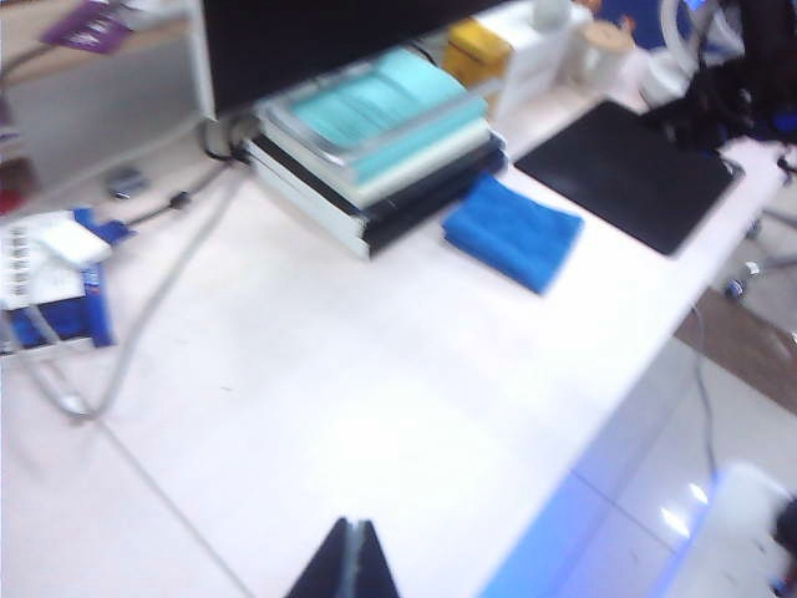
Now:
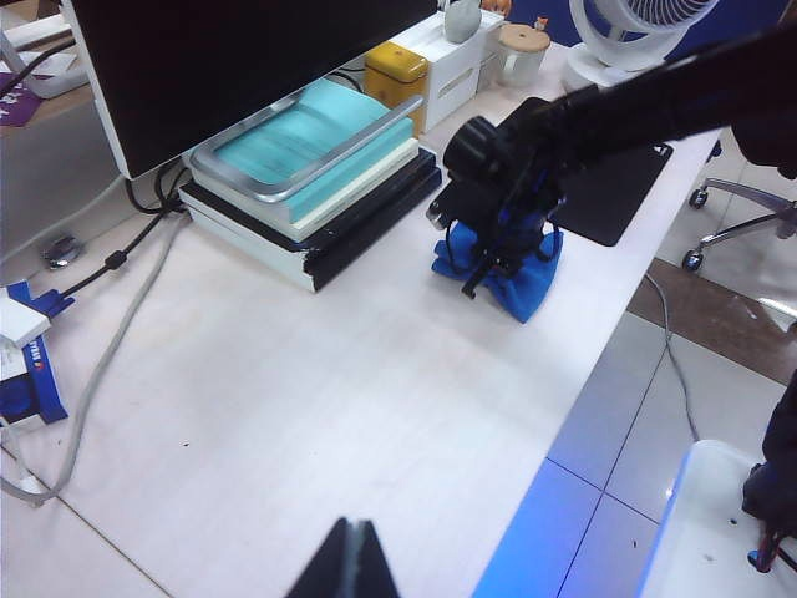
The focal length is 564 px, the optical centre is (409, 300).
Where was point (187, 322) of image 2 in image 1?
[240, 270]
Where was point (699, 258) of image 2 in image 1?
[743, 288]
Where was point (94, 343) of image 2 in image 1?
[149, 277]
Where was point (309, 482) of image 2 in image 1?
[342, 444]
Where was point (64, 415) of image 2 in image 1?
[113, 342]
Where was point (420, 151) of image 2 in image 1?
[491, 136]
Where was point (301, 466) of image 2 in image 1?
[336, 428]
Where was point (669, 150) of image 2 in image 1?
[739, 172]
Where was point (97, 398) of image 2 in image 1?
[147, 330]
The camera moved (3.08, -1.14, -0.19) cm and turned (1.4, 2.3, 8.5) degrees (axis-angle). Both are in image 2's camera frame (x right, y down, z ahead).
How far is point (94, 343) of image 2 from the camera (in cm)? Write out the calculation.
In image 1: (149, 277)
Lens distortion: small
Corrected for the turn = (149, 277) rotated by (-1.4, -2.3, -8.5) degrees = (122, 332)
Disparity in x = 122 - 94 = 28 px
Pixels from centre = 122 - 409 = -287 px
Depth = (focal length × move right - pixels from centre × move ahead) / disparity = (564 × 3.08 - (-287) × (-0.19)) / 28 = (1737.12 - 54.53) / 28 = 1682.59 / 28 = 60.1 cm
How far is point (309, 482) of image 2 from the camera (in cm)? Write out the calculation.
In image 1: (342, 444)
Lens distortion: small
Corrected for the turn = (342, 444) rotated by (-1.4, -2.3, -8.5) degrees = (342, 470)
Disparity in x = 342 - 309 = 33 px
Pixels from centre = 342 - 409 = -67 px
Depth = (focal length × move right - pixels from centre × move ahead) / disparity = (564 × 3.08 - (-67) × (-0.19)) / 33 = (1737.12 - 12.73) / 33 = 1724.39 / 33 = 52.3 cm
